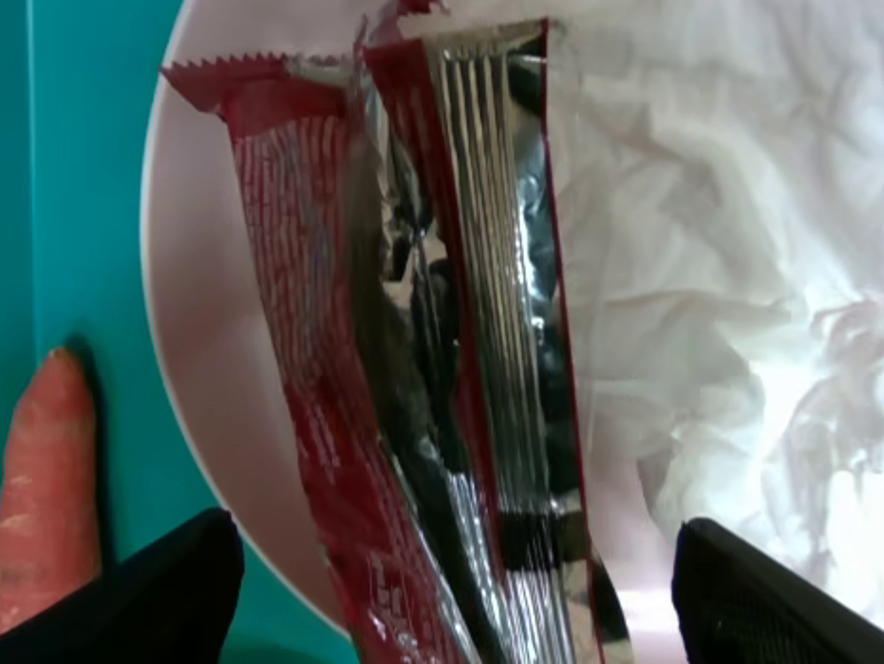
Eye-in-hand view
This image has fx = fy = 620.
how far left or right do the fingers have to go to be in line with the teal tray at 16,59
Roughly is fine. left by 8 centimeters
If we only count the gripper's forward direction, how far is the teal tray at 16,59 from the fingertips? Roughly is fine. 5 centimeters
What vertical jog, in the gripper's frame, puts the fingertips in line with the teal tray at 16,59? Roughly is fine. up by 7 centimeters
